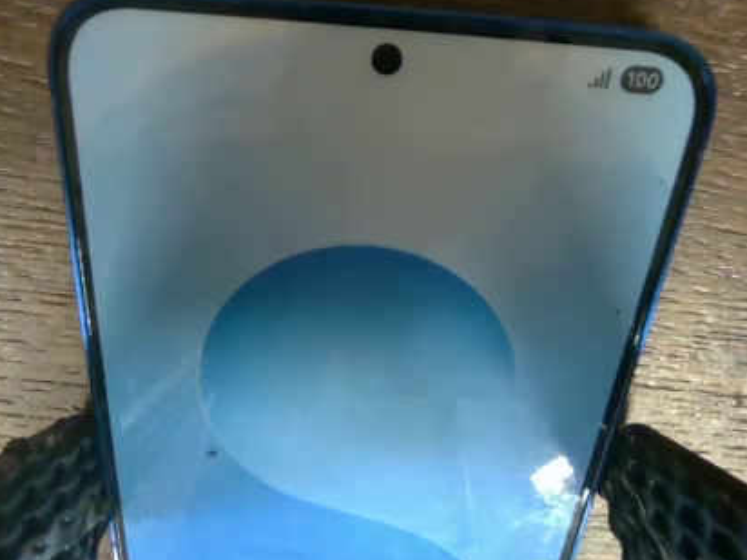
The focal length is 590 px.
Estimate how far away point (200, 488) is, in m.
0.092
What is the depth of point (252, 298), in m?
0.079
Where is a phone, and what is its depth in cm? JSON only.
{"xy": [379, 183], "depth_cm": 7.2}
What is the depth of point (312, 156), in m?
0.071
